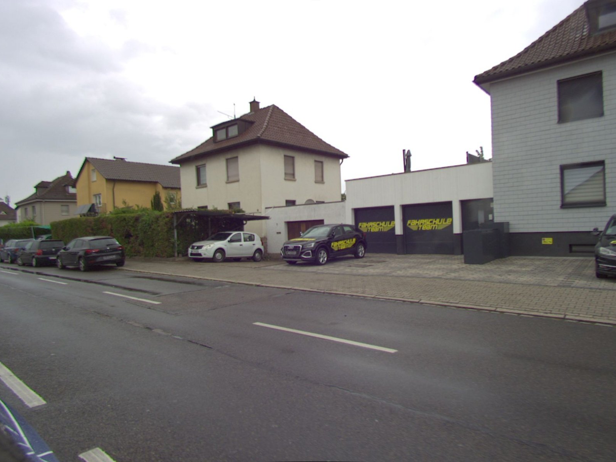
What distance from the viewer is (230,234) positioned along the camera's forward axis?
18.9 metres

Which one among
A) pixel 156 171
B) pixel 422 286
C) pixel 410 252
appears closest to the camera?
pixel 422 286

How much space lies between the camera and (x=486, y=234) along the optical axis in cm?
1235

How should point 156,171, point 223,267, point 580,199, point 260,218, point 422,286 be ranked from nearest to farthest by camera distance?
point 422,286
point 580,199
point 223,267
point 260,218
point 156,171

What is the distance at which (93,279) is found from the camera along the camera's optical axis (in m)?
13.9

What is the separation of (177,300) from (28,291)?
26.2 ft

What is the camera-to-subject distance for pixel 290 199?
25.0 metres

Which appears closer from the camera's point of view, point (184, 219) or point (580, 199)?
point (580, 199)

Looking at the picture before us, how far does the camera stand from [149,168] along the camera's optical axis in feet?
152

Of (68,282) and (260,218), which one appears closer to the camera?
(68,282)

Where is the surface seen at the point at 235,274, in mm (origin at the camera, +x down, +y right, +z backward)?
(1478, -2512, -13481)

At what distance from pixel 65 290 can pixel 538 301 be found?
1204cm

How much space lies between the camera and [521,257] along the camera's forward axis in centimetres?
1351

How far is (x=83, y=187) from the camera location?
4338cm

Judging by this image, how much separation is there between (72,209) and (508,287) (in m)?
59.2

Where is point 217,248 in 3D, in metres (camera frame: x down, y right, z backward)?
(0.78, -4.15, -17.81)

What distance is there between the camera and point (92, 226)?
24354 millimetres

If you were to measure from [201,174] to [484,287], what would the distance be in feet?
82.8

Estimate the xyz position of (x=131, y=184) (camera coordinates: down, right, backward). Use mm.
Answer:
(-4876, -18891, -41583)

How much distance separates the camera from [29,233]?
3480 centimetres

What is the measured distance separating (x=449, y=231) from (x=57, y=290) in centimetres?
1424

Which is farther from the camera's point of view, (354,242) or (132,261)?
(132,261)

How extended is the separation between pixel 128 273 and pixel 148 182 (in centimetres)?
2880
